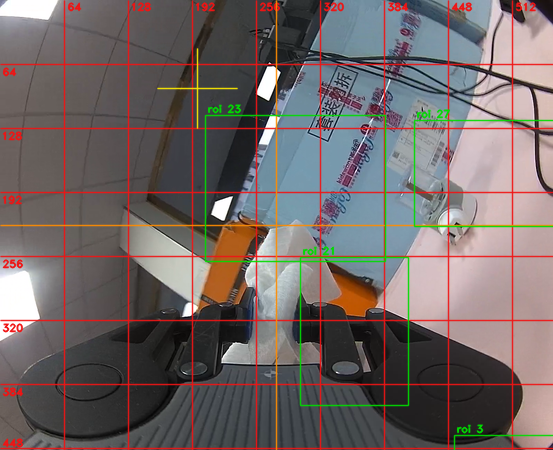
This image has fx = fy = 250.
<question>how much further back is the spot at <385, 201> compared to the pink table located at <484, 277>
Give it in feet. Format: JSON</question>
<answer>{"result_ft": 0.8}</answer>
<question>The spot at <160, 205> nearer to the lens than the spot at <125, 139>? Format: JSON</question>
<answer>{"result": false}</answer>
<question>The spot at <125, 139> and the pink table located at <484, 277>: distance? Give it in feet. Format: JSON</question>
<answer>{"result_ft": 8.4}</answer>
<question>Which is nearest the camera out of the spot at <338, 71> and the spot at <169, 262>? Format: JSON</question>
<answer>{"result": "spot at <338, 71>"}</answer>
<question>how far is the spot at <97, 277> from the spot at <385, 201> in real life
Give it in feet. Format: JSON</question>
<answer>{"result_ft": 9.8}</answer>
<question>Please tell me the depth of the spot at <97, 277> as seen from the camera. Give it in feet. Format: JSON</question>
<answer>{"result_ft": 7.9}</answer>
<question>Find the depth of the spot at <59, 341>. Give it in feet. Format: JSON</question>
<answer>{"result_ft": 6.5}</answer>
